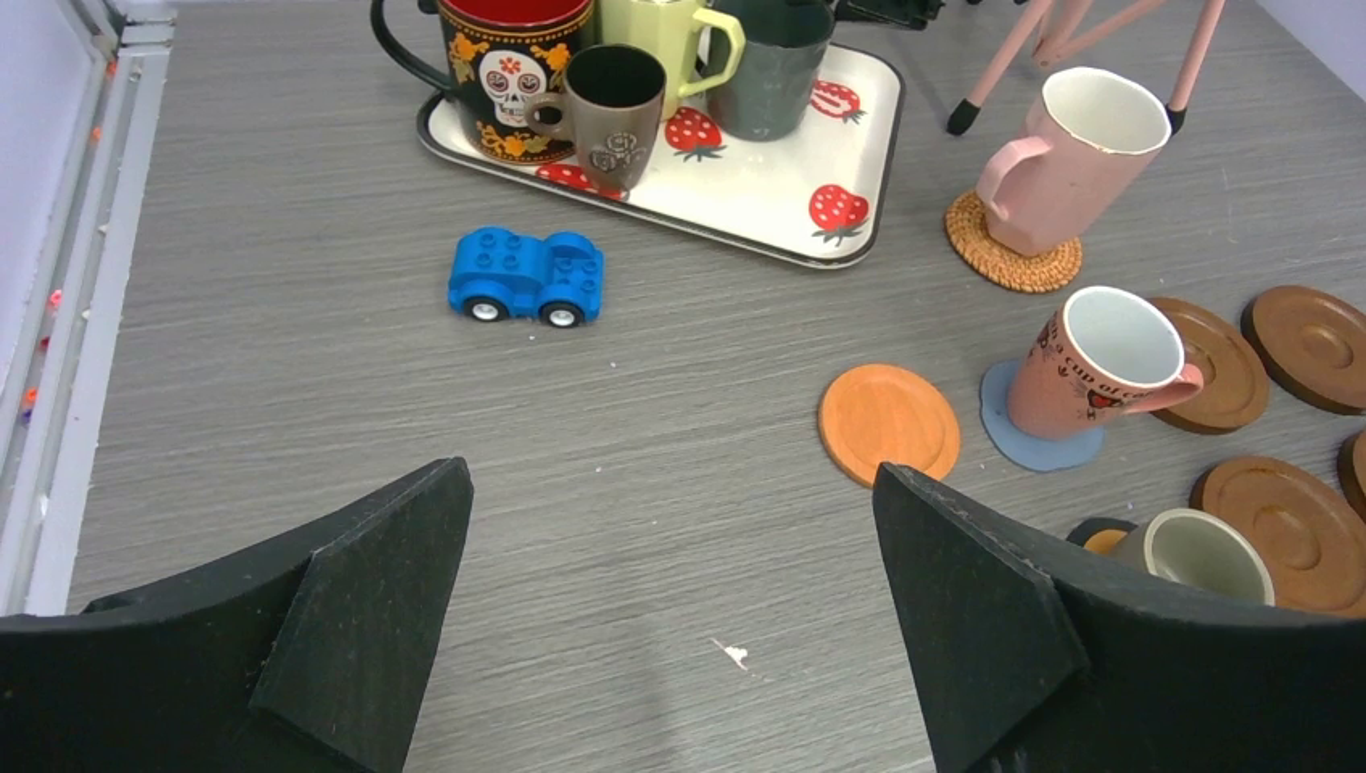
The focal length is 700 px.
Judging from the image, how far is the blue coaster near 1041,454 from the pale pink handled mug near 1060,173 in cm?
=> 18.2 cm.
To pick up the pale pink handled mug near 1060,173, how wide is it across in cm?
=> 7.8 cm.
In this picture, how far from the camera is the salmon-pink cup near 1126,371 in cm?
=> 40.1 cm.
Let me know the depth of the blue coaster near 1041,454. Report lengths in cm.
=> 44.0 cm.
